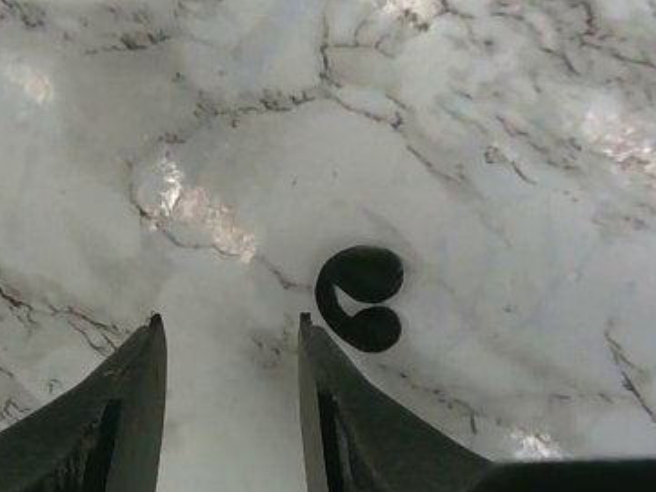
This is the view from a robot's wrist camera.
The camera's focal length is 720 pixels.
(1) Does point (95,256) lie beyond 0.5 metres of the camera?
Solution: No.
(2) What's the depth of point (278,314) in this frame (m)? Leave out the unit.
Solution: 0.189
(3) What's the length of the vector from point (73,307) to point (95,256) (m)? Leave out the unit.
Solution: 0.017
